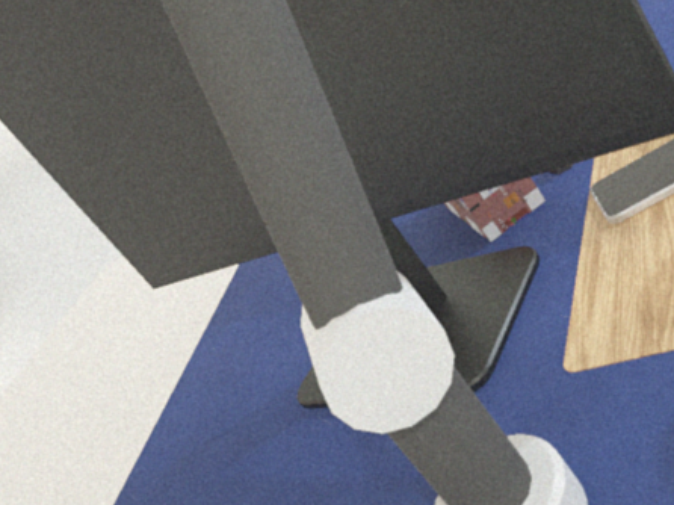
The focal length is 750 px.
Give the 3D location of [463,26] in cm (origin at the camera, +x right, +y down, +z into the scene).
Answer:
(7.7, -13.8, 44.7)

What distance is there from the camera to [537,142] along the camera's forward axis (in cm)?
47.9

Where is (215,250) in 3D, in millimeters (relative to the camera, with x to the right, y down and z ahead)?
(-119, -3, 740)

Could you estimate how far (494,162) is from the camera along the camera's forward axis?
19.91 inches

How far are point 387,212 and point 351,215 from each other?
0.252 meters

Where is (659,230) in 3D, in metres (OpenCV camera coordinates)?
(0.252, -0.017, 0.574)

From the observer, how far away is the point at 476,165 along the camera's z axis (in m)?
0.515

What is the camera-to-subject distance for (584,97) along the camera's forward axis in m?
0.441

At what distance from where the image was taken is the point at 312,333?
376 millimetres

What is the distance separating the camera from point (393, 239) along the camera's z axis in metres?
0.642

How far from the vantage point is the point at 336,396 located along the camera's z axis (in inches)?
13.86

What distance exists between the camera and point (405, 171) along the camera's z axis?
1.806 ft

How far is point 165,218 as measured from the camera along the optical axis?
2.440ft

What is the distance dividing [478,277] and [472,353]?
0.334ft

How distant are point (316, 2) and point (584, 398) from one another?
31.4cm
